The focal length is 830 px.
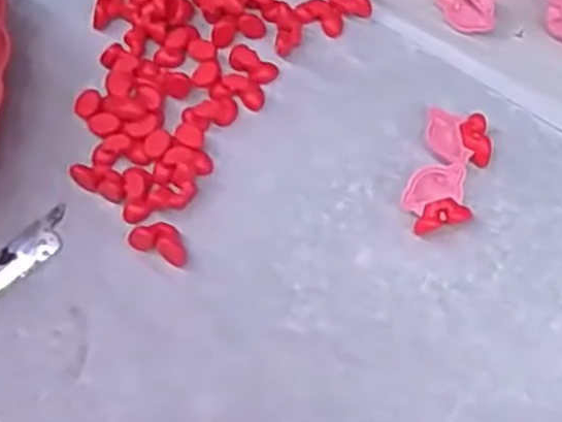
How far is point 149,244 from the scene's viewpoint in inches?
17.51

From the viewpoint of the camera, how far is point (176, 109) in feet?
1.575

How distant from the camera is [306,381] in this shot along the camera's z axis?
41.0 centimetres

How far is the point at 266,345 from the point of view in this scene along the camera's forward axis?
42.1 centimetres

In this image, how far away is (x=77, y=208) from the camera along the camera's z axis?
467mm

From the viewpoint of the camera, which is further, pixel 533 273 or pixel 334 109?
pixel 334 109

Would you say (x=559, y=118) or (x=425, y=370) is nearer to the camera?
(x=425, y=370)

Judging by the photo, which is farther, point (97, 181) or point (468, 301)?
point (97, 181)

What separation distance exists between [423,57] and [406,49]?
0.037 ft

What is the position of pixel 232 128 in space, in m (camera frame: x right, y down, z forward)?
(-0.027, -0.047, 0.478)

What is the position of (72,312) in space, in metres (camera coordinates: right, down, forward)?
(-0.104, 0.051, 0.441)

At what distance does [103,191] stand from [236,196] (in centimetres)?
7.1

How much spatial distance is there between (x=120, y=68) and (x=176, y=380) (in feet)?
0.605

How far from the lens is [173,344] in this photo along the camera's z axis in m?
0.428

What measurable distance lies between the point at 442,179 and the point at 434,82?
0.070 meters

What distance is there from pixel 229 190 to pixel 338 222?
0.209 ft

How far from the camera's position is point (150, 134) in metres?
0.469

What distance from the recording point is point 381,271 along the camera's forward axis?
43.3 centimetres

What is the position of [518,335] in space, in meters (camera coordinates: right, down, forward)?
(0.120, 0.064, 0.409)

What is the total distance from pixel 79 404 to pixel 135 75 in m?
0.183

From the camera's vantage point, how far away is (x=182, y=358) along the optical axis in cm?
42.5
